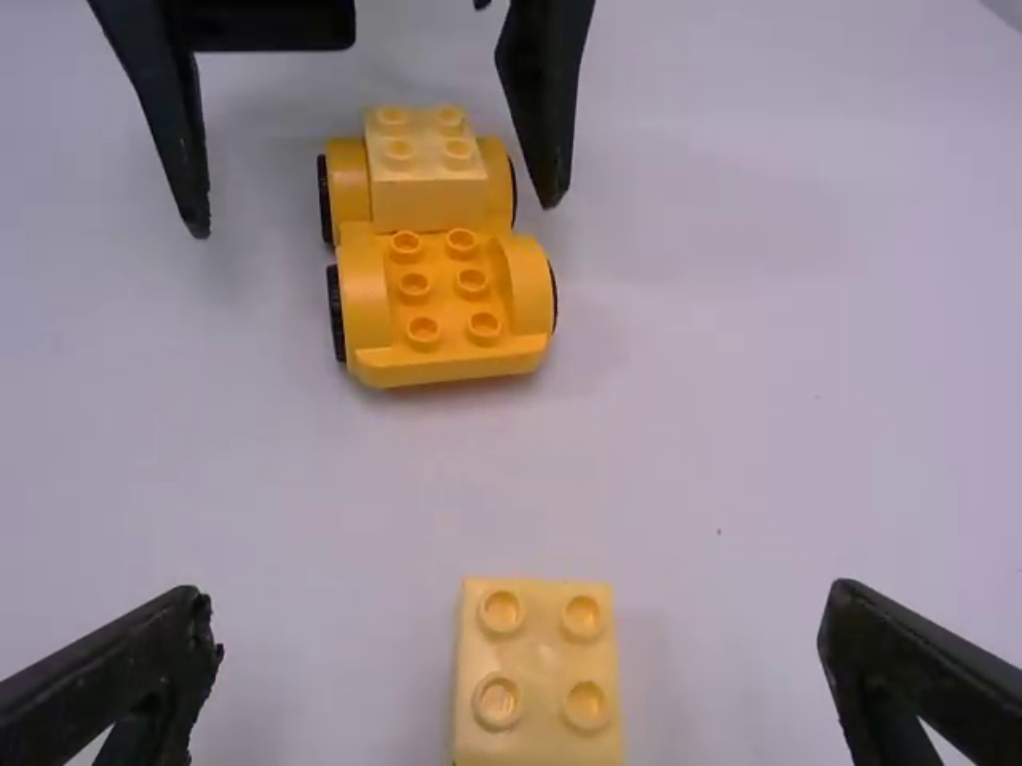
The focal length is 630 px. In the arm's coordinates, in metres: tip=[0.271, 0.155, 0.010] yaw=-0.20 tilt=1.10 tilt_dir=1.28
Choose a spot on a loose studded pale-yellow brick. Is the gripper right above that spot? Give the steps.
Loose studded pale-yellow brick: pixel (542, 679)
Going straight down, the gripper lands at: (489, 671)
Gap right in the image: about 0.010 m
Gap up in the image: about -0.001 m
Image right, in the arm's axes = (cos(yaw), sin(yaw)) = (cos(-0.20), sin(-0.20)) = (0.980, -0.199)
Image up, in the arm's axes = (-sin(yaw), cos(yaw)) = (0.199, 0.980)
Move = gap right * image right + gap up * image up = 0.010 * (0.980, -0.199) + (-0.001) * (0.199, 0.980) = (0.010, -0.003) m
Target = tip + move = (0.271, 0.155) + (0.010, -0.003) = (0.281, 0.152) m
Distance to move = sqrt(0.010^2 + (-0.003)^2) = 0.010 m
Lined up (within 0.02 m)? 0.010 < 0.02, so yes
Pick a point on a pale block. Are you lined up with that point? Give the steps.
Pale block: pixel (428, 190)
Going straight down, the gripper lands at: (489, 671)
Gap right in the image: about -0.021 m
Gap up in the image: about 0.120 m
Image right, in the arm's axes = (cos(yaw), sin(yaw)) = (cos(-0.20), sin(-0.20)) = (0.980, -0.199)
Image up, in the arm's axes = (-sin(yaw), cos(yaw)) = (0.199, 0.980)
Move = gap right * image right + gap up * image up = -0.021 * (0.980, -0.199) + 0.120 * (0.199, 0.980) = (0.003, 0.122) m
Target = tip + move = (0.271, 0.155) + (0.003, 0.122) = (0.274, 0.277) m
Distance to move = sqrt(0.003^2 + 0.122^2) = 0.122 m
Lined up (within 0.02 m)? 0.122 >= 0.02, so no
